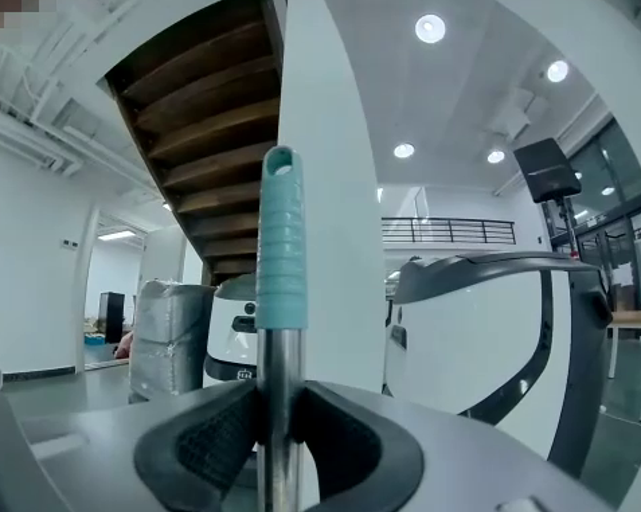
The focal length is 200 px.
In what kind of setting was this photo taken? An indoor space with white walls
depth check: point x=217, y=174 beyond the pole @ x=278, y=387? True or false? true
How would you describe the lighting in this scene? Bright, from ceiling lights
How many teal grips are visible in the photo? There is one teal grip.
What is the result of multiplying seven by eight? Fifty-six
